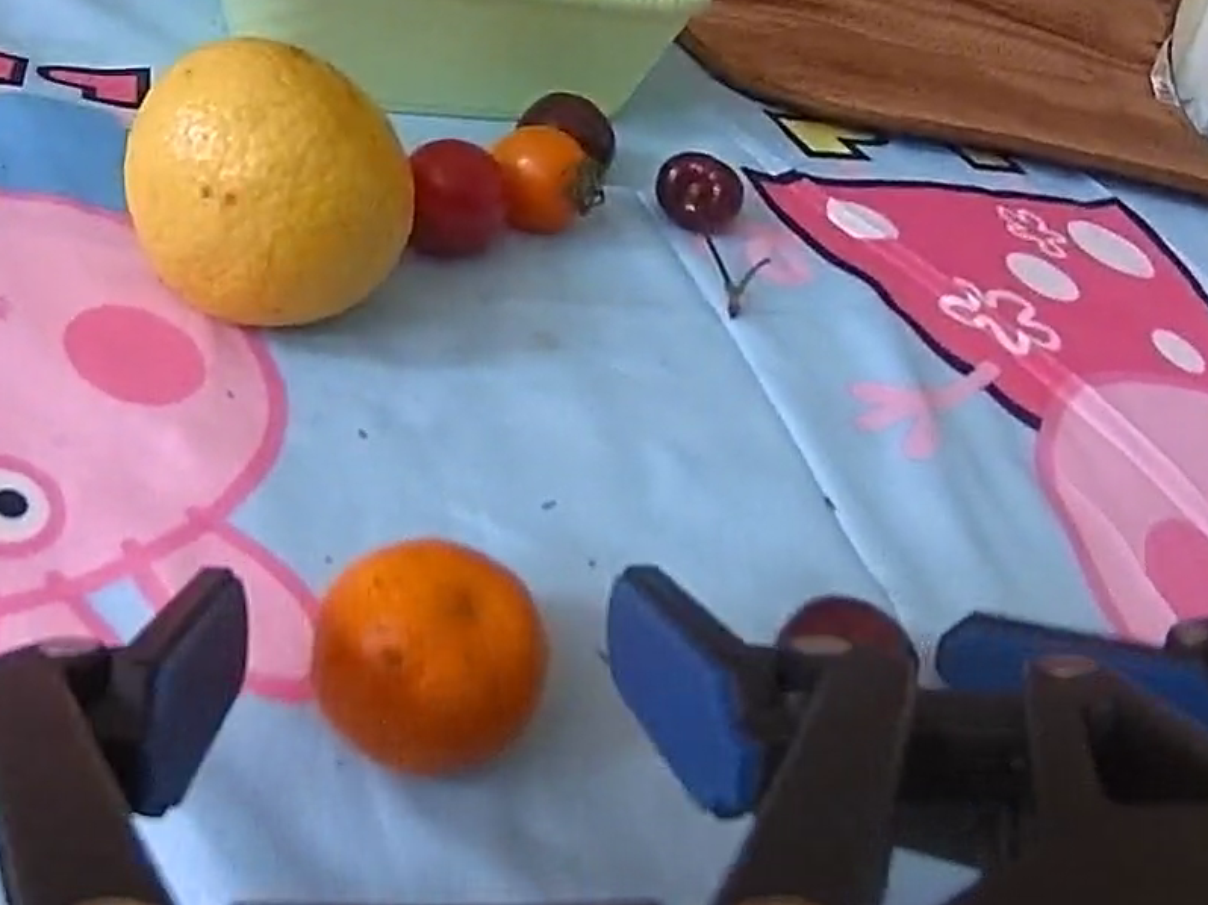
grip width for the orange at x=429, y=639: 35 mm
